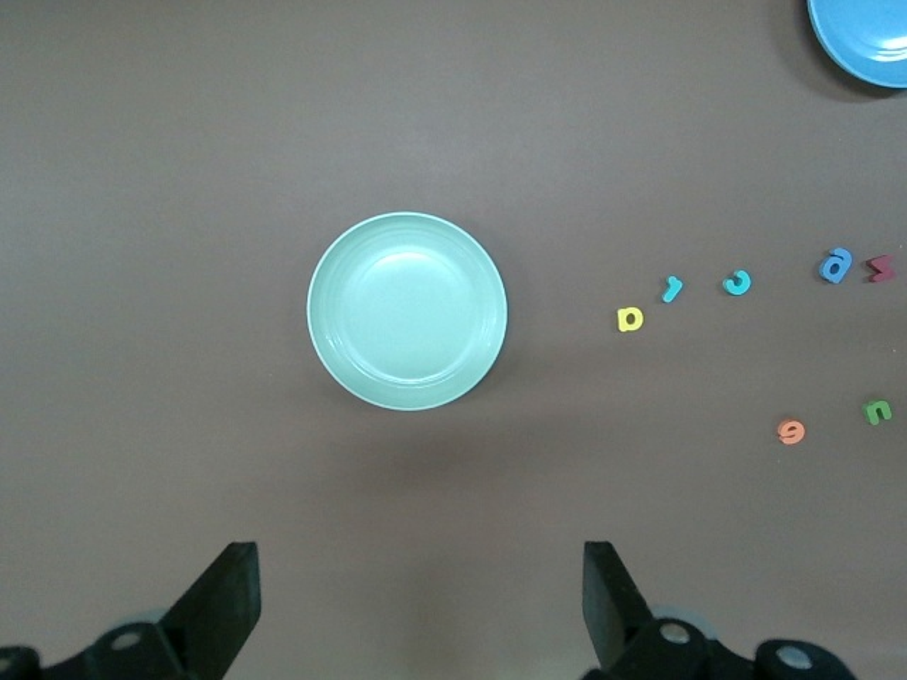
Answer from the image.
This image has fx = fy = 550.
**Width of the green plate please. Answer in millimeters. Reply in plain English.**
Probably around 200 mm.

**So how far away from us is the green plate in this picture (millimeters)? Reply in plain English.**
That's 561 mm.

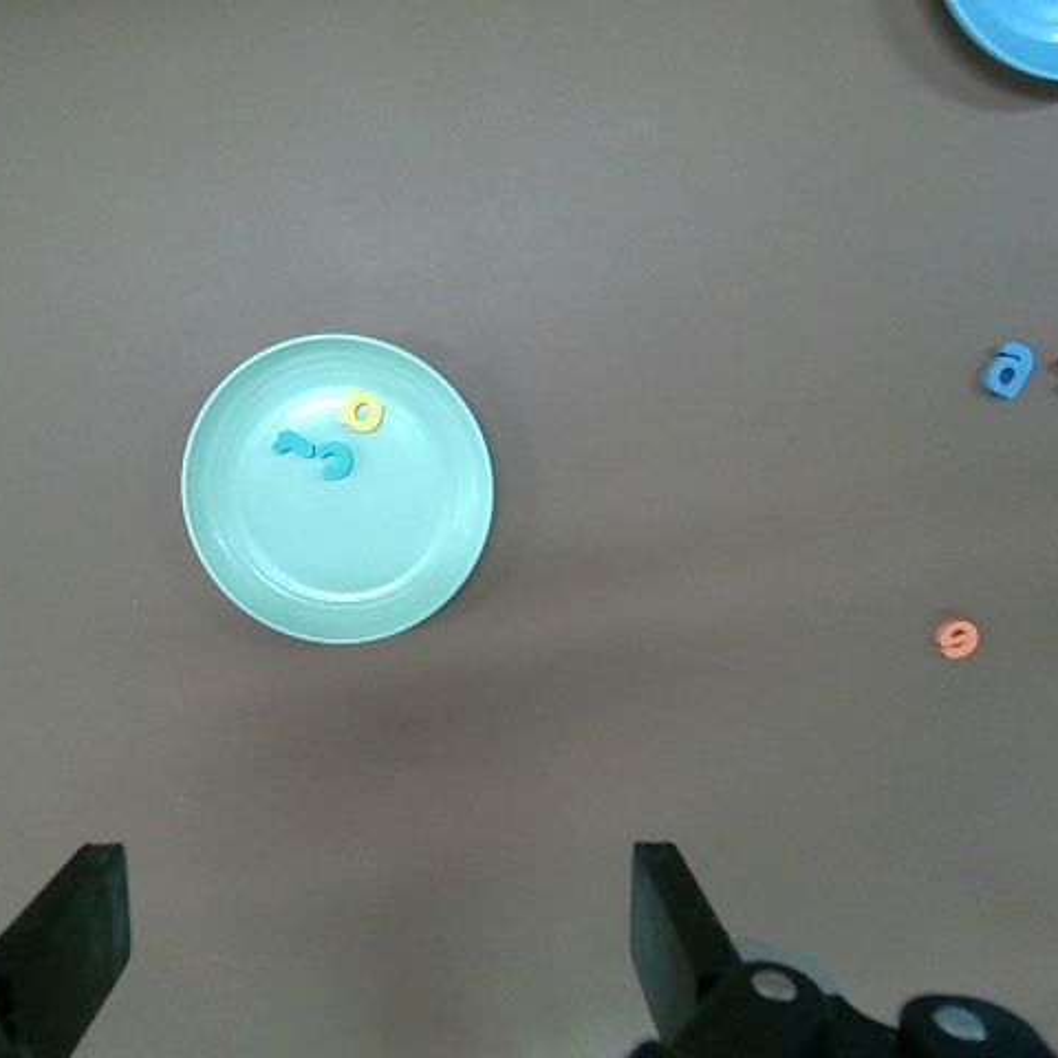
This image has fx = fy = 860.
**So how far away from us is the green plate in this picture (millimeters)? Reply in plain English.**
That's 568 mm.

